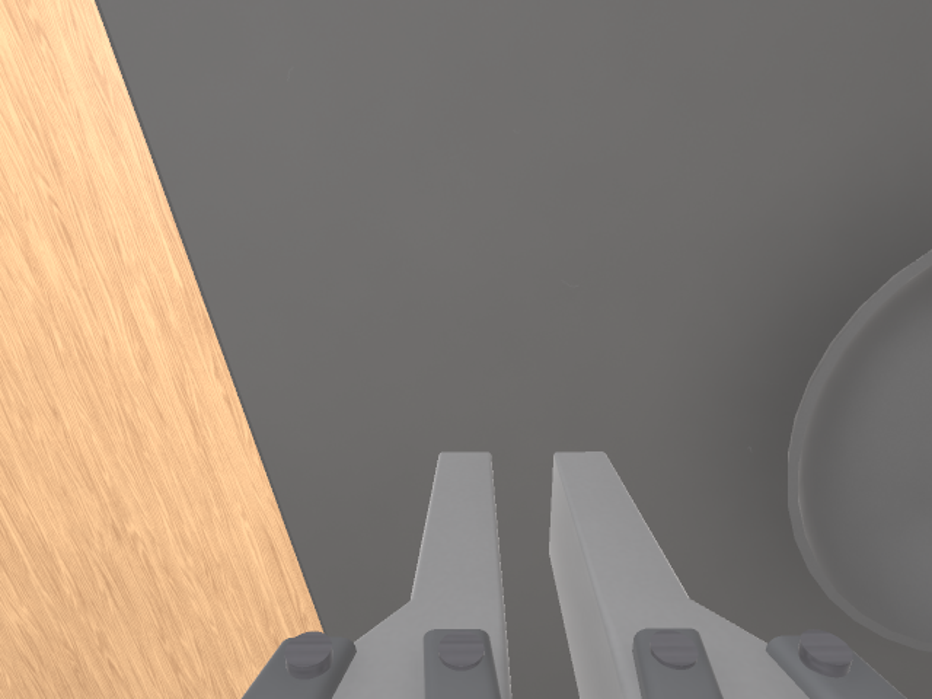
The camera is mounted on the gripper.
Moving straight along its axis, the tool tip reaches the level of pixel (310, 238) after 83 millimetres.
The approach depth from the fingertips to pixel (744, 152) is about 85 millimetres.
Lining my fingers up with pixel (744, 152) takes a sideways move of 69 millimetres right.
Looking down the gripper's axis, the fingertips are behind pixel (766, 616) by 78 millimetres.
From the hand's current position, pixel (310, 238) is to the left.
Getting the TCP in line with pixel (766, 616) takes 97 millimetres right and 97 millimetres down.
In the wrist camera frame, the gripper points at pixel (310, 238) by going up.
